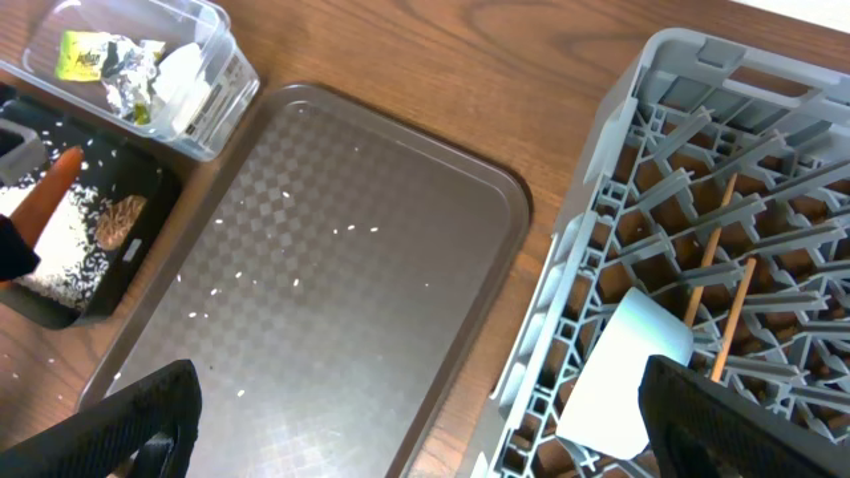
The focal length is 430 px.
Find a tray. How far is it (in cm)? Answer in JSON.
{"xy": [323, 307], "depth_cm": 40.7}
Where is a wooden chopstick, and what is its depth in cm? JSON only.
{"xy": [731, 186], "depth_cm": 38.4}
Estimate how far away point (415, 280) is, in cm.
40.5
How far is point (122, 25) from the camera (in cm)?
49.3
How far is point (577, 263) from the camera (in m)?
0.301
